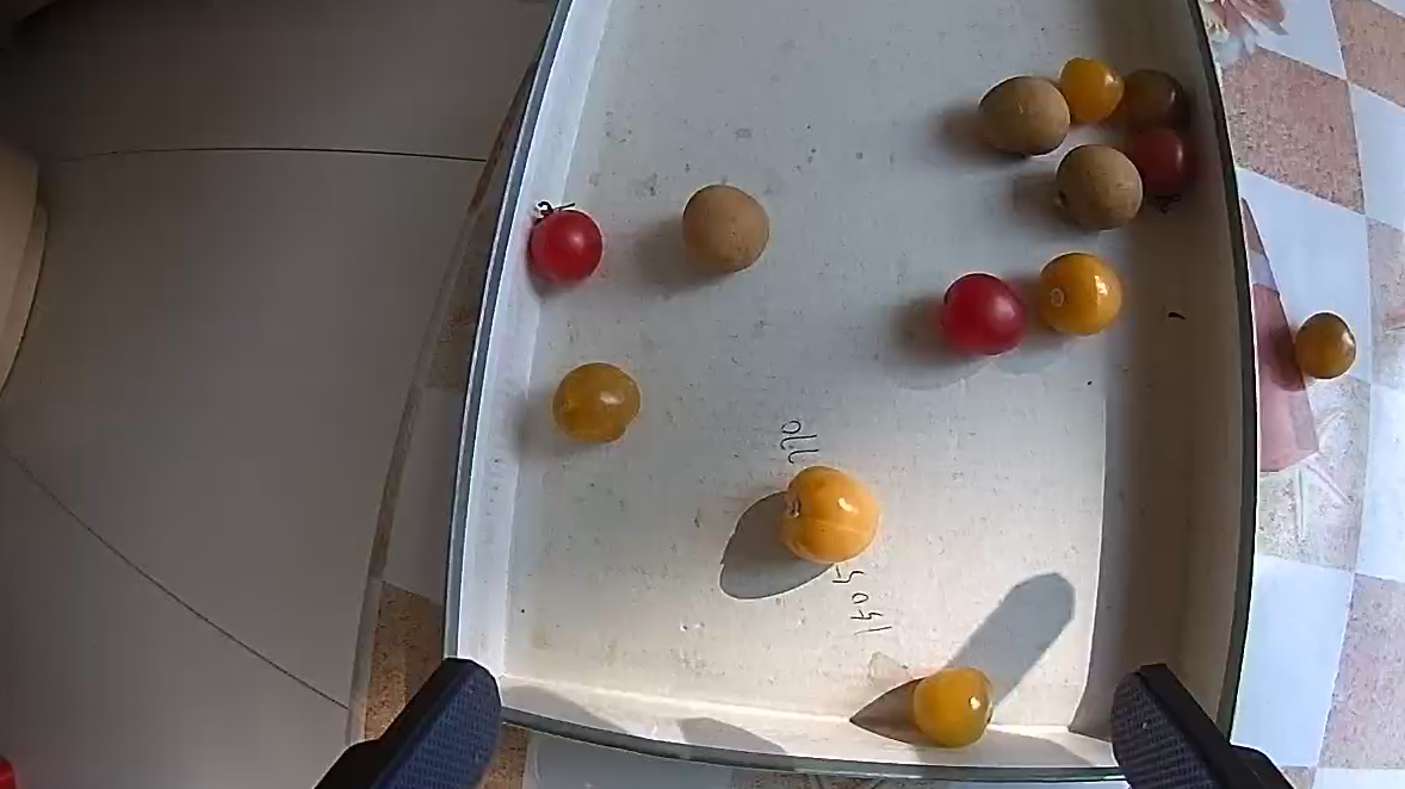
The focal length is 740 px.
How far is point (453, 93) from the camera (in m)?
0.89
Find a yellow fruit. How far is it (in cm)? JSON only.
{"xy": [830, 514], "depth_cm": 18.0}
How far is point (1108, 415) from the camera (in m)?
0.20
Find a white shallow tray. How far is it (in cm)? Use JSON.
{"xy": [791, 30], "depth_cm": 22.4}
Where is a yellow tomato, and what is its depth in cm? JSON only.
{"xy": [957, 696], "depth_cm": 18.0}
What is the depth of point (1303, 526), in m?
0.20
